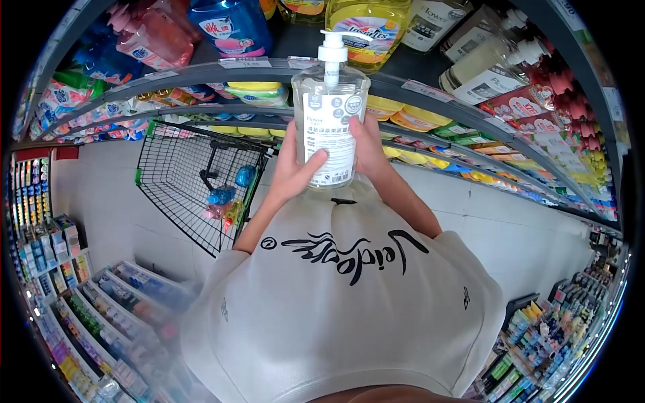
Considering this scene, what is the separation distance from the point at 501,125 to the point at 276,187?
0.495m

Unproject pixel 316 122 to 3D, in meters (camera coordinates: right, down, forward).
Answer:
(-0.008, -0.098, 0.244)

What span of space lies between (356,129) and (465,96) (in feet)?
0.812

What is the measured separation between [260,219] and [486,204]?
2009 mm

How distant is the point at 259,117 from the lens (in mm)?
898

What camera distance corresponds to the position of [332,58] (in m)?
0.202

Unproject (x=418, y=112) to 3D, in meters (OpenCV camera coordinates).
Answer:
(0.257, -0.240, 0.473)

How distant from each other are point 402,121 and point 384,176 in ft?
1.154

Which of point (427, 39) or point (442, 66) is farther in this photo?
point (442, 66)

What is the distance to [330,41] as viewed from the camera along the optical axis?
0.187 m

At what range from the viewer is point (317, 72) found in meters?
0.223

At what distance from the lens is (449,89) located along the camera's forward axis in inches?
12.00

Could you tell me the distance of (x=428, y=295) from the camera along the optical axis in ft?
0.589

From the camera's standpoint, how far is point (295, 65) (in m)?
0.302

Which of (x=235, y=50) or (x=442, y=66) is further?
(x=442, y=66)

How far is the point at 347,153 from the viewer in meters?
0.288

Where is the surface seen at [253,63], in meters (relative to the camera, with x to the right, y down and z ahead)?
(-0.125, -0.250, 0.298)

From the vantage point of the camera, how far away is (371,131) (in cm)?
28.2

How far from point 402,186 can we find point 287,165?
0.201 m

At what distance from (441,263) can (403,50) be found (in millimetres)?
410
